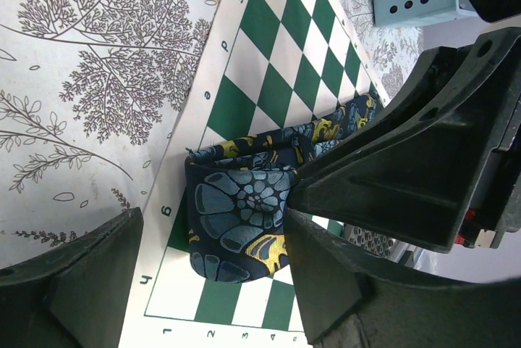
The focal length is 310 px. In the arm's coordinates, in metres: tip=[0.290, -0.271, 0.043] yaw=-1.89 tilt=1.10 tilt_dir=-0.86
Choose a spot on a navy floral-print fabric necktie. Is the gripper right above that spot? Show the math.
Navy floral-print fabric necktie: pixel (240, 172)
Where the gripper would land: (211, 216)
Offset right in the image ≈ 0.006 m
Offset up in the image ≈ 0.021 m
Image right, in the arm's axes = (cos(yaw), sin(yaw)) = (cos(-1.89), sin(-1.89)) = (-0.314, -0.949)
Image up, in the arm's axes = (-sin(yaw), cos(yaw)) = (0.949, -0.314)
Move = offset right * image right + offset up * image up = 0.006 * (-0.314, -0.949) + 0.021 * (0.949, -0.314) = (0.018, -0.012) m
Target = tip + move = (0.290, -0.271) + (0.018, -0.012) = (0.308, -0.283) m
Length of the move = sqrt(0.018^2 + (-0.012)^2) = 0.022 m
Lined up (within 0.02 m)? 0.022 >= 0.02, so no
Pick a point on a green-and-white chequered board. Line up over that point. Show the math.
Green-and-white chequered board: pixel (285, 67)
Where the gripper would land: (211, 216)
Offset right in the image ≈ 0.110 m
Offset up in the image ≈ 0.106 m
Image right, in the arm's axes = (cos(yaw), sin(yaw)) = (cos(-1.89), sin(-1.89)) = (-0.314, -0.949)
Image up, in the arm's axes = (-sin(yaw), cos(yaw)) = (0.949, -0.314)
Move = offset right * image right + offset up * image up = 0.110 * (-0.314, -0.949) + 0.106 * (0.949, -0.314) = (0.066, -0.138) m
Target = tip + move = (0.290, -0.271) + (0.066, -0.138) = (0.356, -0.409) m
Length of the move = sqrt(0.066^2 + (-0.138)^2) = 0.153 m
Already lined up (within 0.02 m)? 0.153 >= 0.02, so no
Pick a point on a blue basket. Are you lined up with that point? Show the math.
Blue basket: pixel (415, 17)
Where the gripper would land: (211, 216)
Offset right in the image ≈ 0.307 m
Offset up in the image ≈ 0.200 m
Image right, in the arm's axes = (cos(yaw), sin(yaw)) = (cos(-1.89), sin(-1.89)) = (-0.314, -0.949)
Image up, in the arm's axes = (-sin(yaw), cos(yaw)) = (0.949, -0.314)
Move = offset right * image right + offset up * image up = 0.307 * (-0.314, -0.949) + 0.200 * (0.949, -0.314) = (0.093, -0.354) m
Target = tip + move = (0.290, -0.271) + (0.093, -0.354) = (0.383, -0.625) m
Length of the move = sqrt(0.093^2 + (-0.354)^2) = 0.366 m
Lined up (within 0.02 m)? 0.366 >= 0.02, so no
